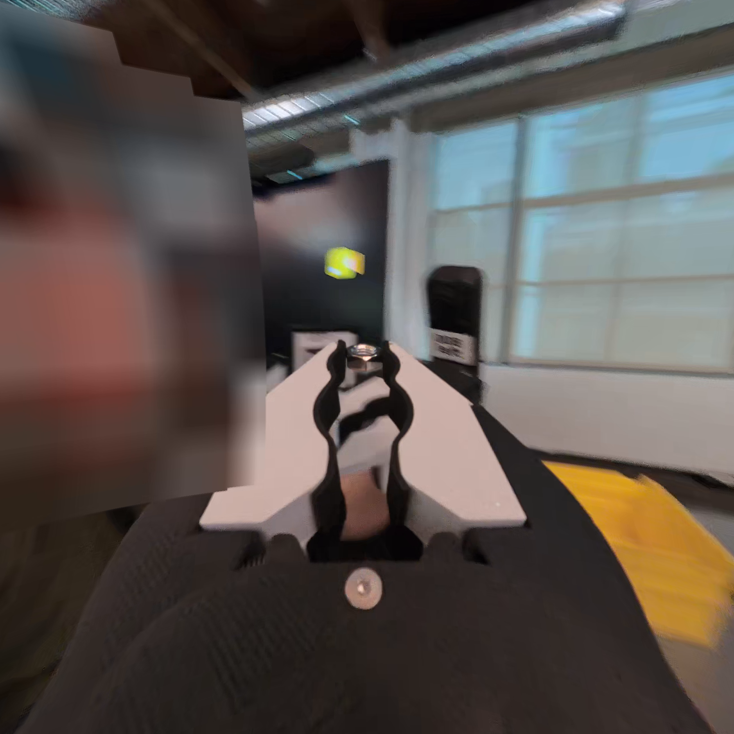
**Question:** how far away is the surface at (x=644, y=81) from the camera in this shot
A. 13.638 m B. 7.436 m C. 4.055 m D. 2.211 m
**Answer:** D

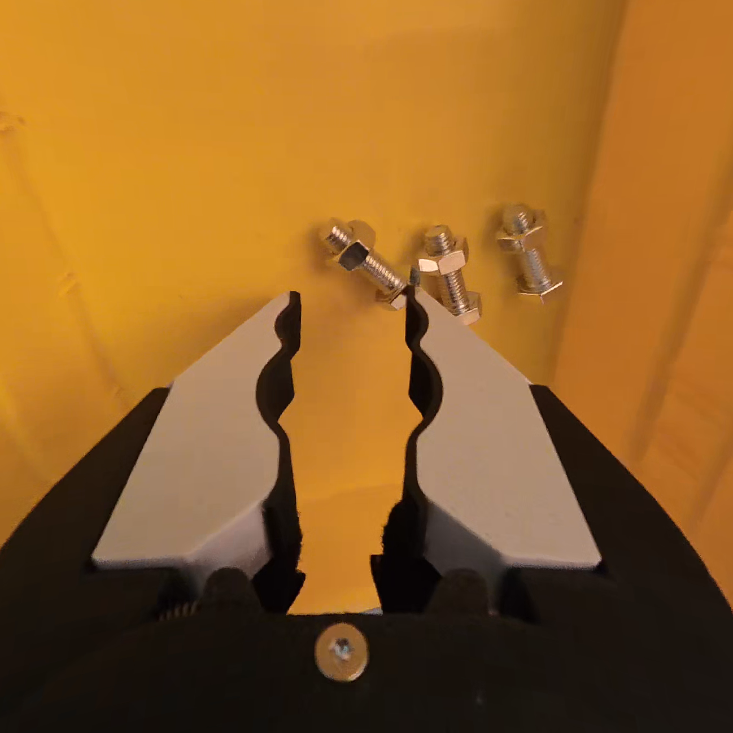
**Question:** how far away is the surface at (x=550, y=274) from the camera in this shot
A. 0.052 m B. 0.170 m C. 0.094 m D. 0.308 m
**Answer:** B

